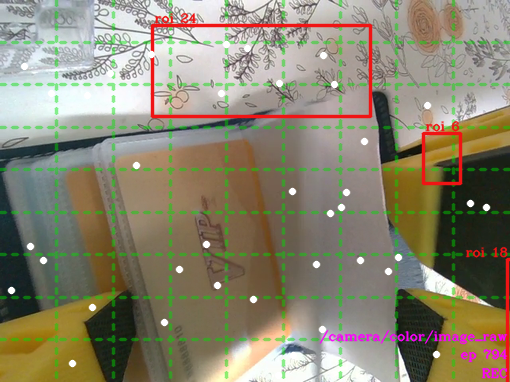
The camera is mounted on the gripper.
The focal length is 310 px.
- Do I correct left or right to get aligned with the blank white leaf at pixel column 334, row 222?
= right
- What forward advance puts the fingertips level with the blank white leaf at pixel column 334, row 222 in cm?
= 1.6
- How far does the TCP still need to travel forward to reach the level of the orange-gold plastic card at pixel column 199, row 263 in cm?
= 1.2
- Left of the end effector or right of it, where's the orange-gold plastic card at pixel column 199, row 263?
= left
